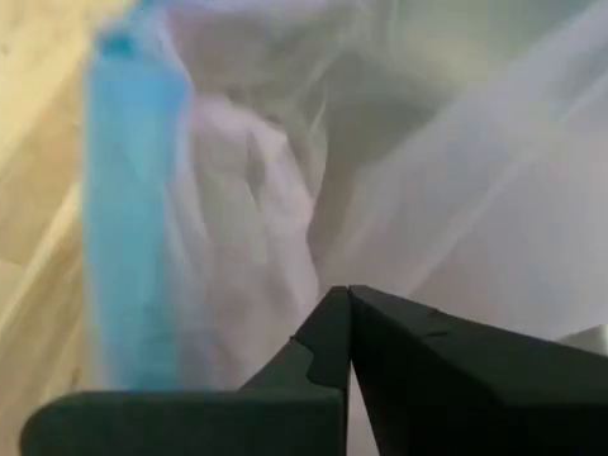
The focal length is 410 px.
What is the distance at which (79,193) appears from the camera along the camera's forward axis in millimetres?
314

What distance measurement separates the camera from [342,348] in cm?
7.2

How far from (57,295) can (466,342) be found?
0.976 ft

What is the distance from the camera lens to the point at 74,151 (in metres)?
0.32

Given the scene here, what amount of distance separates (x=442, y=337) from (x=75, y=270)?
0.966 ft

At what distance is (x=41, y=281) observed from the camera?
0.28 metres

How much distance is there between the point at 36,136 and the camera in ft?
1.03

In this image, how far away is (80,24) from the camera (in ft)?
1.18

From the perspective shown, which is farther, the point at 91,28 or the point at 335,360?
the point at 91,28

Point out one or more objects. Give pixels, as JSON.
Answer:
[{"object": "pink film", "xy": [336, 259]}]

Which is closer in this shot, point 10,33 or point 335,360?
point 335,360

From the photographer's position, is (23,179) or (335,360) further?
(23,179)

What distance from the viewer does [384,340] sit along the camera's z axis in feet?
0.24

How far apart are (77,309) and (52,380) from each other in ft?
0.16

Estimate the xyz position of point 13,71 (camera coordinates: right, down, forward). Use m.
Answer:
(-0.229, -0.123, 0.321)

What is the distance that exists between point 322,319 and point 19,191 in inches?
11.89

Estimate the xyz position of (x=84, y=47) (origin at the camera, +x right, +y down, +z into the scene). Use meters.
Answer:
(-0.191, -0.156, 0.354)

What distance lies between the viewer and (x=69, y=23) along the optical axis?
1.165 feet
